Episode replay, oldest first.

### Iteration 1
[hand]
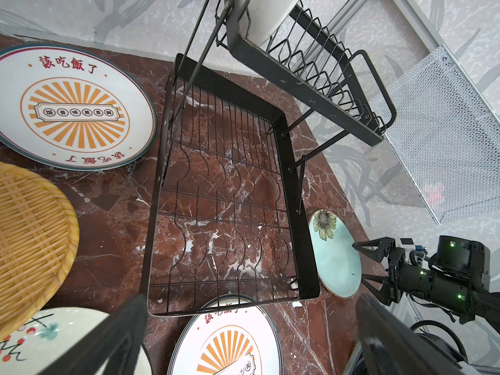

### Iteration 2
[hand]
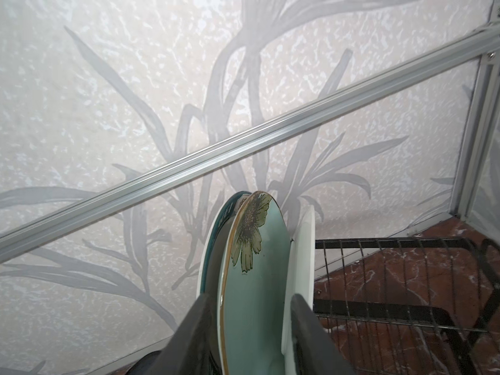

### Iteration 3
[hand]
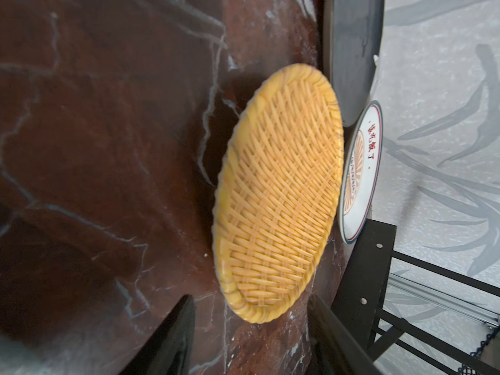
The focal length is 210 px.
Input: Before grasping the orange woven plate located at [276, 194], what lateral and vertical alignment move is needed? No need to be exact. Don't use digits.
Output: right: twenty-two millimetres; up: eight millimetres
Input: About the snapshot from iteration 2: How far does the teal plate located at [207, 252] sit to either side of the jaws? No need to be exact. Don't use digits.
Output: left: thirty-two millimetres
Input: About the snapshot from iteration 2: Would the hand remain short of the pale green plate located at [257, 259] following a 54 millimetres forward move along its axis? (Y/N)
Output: Y
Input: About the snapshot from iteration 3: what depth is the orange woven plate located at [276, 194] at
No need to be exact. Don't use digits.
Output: one hundred sixty-five millimetres
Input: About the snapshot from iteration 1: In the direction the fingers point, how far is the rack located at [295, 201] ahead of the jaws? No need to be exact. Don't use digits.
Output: three hundred thirty-four millimetres
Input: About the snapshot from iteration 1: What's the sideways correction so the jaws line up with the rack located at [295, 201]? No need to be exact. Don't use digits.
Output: right: one hundred one millimetres
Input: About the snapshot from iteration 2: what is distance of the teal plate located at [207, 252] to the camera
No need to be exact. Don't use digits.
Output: one hundred sixty-two millimetres
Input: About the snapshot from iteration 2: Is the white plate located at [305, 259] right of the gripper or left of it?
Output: right
